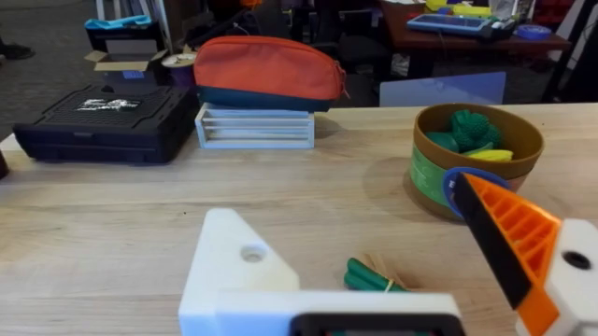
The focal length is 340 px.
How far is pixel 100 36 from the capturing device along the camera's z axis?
281.3 centimetres

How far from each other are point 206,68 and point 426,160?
35.4 cm

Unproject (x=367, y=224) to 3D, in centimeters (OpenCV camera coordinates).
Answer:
(8.6, 6.4, 40.9)

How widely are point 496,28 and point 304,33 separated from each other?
5.961 ft

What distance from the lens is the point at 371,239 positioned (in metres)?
0.39

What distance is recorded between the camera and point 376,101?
5.169ft

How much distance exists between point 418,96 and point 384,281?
137.7 cm

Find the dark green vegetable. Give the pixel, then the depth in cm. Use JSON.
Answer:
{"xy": [374, 276], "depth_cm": 32.7}

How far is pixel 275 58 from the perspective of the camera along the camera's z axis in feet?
1.68

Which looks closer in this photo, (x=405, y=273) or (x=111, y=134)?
(x=405, y=273)

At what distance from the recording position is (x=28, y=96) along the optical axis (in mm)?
2773

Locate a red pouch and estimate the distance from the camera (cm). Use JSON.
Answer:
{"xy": [266, 69], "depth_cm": 51.7}

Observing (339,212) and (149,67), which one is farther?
(149,67)

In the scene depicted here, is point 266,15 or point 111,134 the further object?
point 266,15

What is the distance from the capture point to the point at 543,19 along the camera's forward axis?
3242 millimetres

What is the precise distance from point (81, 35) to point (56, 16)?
1.34m

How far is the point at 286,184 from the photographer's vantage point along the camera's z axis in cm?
47.4

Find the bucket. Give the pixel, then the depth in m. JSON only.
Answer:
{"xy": [430, 173], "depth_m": 0.389}

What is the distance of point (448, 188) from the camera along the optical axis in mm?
380

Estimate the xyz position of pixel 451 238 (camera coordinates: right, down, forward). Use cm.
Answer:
(17.8, 7.7, 38.9)
